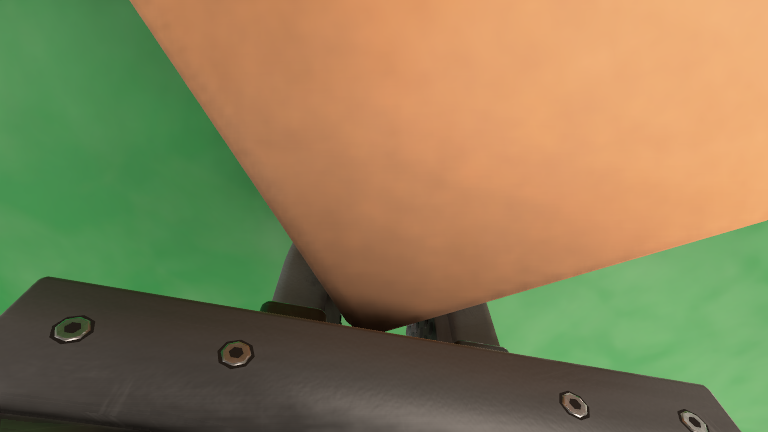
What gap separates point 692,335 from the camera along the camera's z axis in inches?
7.14

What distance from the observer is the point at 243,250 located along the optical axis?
0.559 ft

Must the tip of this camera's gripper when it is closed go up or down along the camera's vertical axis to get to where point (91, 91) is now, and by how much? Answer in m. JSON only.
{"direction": "up", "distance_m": 0.035}

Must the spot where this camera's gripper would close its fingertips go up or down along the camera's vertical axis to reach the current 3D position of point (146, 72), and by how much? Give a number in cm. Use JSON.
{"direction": "up", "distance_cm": 4.0}

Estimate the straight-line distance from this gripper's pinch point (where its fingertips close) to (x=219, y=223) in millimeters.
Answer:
64

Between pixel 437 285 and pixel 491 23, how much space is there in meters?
0.041

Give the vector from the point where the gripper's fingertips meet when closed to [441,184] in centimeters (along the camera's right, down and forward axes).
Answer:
(1.0, 0.2, -9.1)

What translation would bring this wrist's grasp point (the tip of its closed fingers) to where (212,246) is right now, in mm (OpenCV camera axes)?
(-68, 19, 18)

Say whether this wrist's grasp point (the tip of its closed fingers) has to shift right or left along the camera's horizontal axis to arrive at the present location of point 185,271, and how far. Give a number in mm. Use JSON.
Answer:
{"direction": "left", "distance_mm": 82}

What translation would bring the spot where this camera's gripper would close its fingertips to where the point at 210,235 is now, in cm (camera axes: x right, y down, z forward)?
(-6.7, 1.4, 1.5)

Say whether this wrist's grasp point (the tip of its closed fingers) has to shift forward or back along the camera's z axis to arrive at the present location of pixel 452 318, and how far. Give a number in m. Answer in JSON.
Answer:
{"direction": "back", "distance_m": 0.061}

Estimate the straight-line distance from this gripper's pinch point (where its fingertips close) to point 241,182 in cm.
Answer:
5.1

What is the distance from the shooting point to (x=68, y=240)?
0.172m

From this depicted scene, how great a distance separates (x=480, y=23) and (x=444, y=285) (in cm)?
4.1

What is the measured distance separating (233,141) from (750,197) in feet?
0.246

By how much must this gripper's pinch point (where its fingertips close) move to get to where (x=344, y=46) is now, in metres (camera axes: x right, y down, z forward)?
(-0.003, -0.015, -0.100)

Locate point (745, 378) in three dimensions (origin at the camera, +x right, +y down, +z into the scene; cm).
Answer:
(16.7, 7.5, 19.3)

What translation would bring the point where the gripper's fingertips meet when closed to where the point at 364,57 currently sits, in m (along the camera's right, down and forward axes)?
(-0.001, -0.014, -0.099)

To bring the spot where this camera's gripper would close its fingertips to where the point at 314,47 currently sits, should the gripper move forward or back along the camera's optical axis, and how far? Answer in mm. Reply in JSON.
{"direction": "back", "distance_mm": 100}

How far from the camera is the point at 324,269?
0.072 meters
